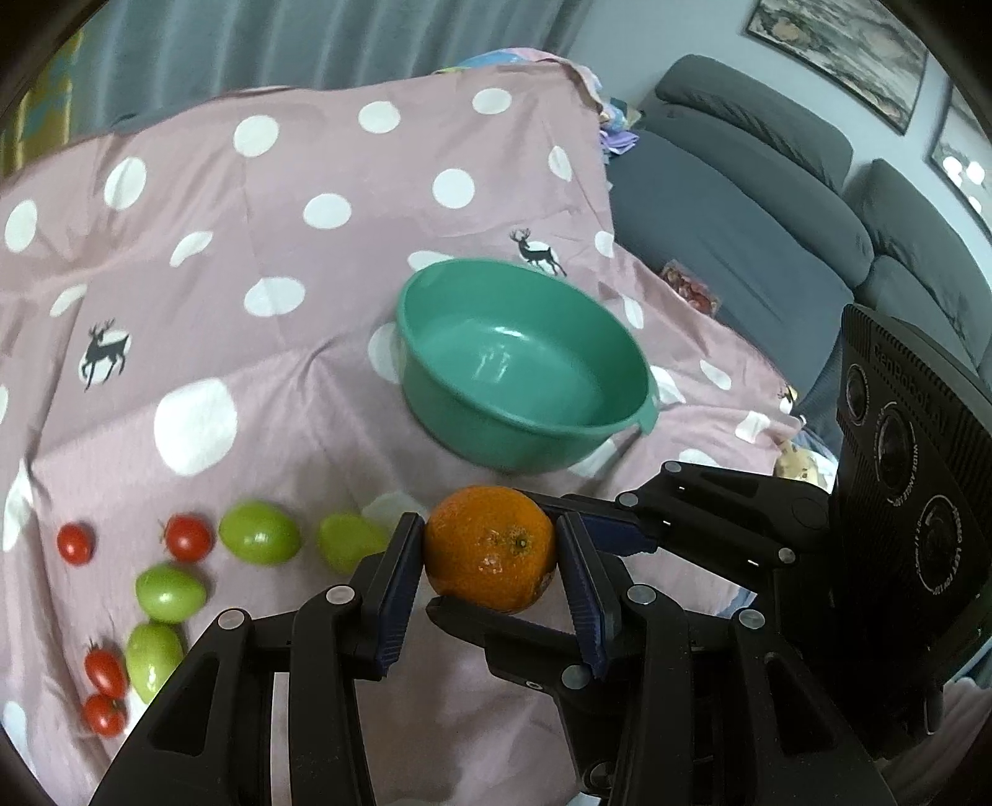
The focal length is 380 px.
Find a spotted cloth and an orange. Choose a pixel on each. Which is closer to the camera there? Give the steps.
Spotted cloth: pixel (211, 267), depth: about 31.9 cm
Orange: pixel (487, 538), depth: about 10.1 cm
Compare the depths: 10.1 < 31.9
Closer to the camera: orange
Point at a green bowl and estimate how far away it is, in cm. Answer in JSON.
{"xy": [518, 371], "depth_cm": 35.5}
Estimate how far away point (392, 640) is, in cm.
7.3
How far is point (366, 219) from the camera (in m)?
0.46
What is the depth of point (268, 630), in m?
0.07
